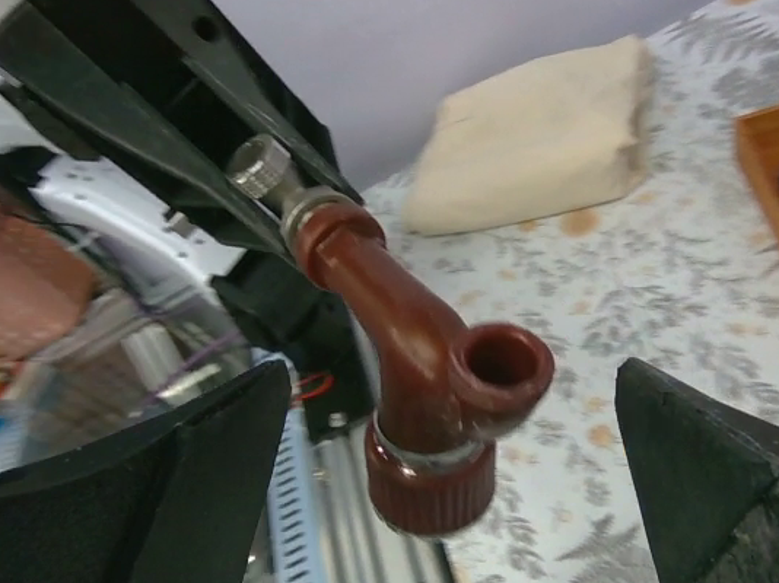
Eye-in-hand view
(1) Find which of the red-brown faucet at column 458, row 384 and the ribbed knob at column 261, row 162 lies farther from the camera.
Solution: That would be the ribbed knob.
